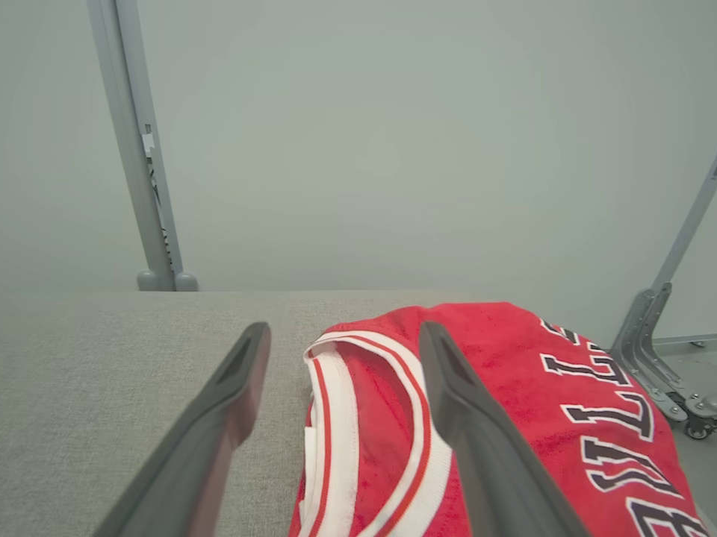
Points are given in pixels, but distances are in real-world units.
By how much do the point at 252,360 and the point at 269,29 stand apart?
60.7 cm

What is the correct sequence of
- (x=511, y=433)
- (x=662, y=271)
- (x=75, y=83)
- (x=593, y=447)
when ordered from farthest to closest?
(x=662, y=271) > (x=75, y=83) > (x=593, y=447) > (x=511, y=433)

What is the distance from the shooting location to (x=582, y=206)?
28.35 inches

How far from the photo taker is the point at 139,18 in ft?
1.739

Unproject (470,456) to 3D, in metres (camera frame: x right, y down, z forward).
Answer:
(0.022, 0.037, 0.071)

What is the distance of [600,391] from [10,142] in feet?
2.763

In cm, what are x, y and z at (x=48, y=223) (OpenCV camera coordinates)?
(-56.3, -8.3, 63.2)

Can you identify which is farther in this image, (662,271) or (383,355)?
(662,271)

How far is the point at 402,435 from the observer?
17.3 cm

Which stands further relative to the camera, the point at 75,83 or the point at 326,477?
the point at 75,83

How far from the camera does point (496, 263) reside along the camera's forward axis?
0.760 m

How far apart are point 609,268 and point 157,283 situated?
3.017 ft

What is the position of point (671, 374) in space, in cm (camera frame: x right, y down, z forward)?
(68.3, 23.3, 80.8)

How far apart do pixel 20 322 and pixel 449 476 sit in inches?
15.17

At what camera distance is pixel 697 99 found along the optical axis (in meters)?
0.649

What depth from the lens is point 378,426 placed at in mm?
181

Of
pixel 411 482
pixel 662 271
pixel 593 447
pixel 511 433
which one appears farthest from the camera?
pixel 662 271

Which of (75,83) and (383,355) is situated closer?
(383,355)

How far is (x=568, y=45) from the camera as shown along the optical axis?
1.980 feet

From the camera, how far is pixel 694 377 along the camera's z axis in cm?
86.4

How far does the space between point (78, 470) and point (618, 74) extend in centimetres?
83.9

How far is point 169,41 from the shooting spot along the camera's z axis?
545mm

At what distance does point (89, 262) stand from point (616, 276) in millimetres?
1064
